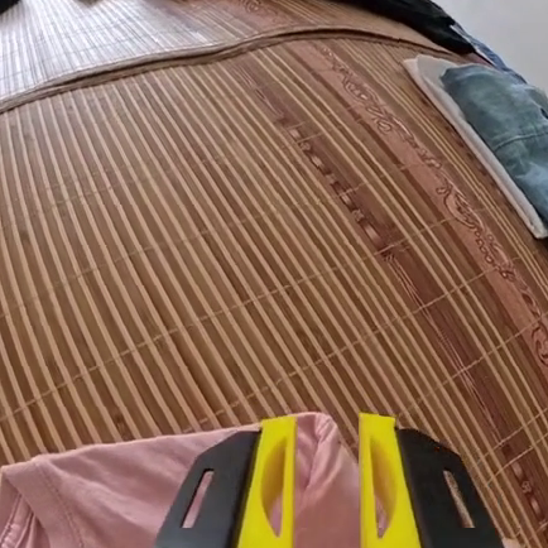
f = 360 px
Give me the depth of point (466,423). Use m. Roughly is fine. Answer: approximately 0.39 m
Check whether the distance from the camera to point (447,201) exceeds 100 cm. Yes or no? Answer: no
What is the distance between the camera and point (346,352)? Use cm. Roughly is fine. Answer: approximately 41 cm
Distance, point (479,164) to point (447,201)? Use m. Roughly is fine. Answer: approximately 0.19 m
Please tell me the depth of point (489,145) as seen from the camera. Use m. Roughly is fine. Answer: approximately 0.67 m
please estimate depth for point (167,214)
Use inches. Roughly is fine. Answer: approximately 19 in
